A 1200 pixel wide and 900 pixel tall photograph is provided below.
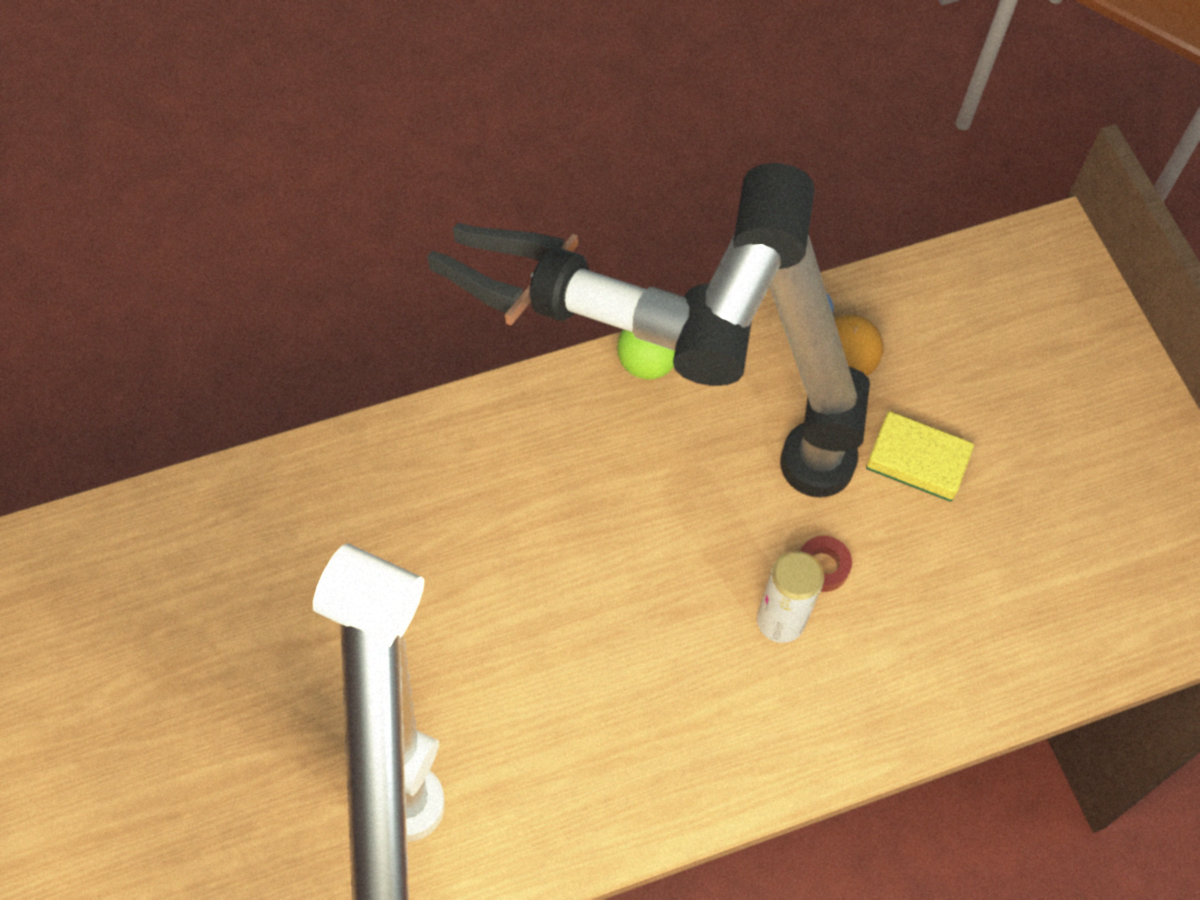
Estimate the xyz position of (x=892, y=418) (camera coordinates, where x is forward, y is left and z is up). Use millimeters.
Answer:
(1911, -329, 35)

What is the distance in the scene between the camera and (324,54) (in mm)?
3234

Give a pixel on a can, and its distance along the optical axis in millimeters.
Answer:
[789,596], 1700 millimeters

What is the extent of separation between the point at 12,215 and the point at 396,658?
2109 millimetres

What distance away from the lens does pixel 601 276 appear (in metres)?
1.56

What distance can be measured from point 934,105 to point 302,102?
119.5cm

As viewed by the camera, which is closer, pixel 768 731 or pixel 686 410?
pixel 768 731

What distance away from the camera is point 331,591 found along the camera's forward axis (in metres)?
1.21

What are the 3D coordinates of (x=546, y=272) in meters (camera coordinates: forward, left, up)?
(1.559, 0.049, 0.163)

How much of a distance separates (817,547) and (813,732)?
203 millimetres

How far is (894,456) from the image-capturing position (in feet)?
6.20

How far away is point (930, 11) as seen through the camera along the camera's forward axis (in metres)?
3.34

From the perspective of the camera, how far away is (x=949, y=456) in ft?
6.21

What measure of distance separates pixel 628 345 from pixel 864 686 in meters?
0.46

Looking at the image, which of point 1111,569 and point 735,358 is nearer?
point 735,358

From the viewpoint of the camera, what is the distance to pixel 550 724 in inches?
69.58

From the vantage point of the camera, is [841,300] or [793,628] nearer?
[793,628]

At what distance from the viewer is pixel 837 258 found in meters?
3.07
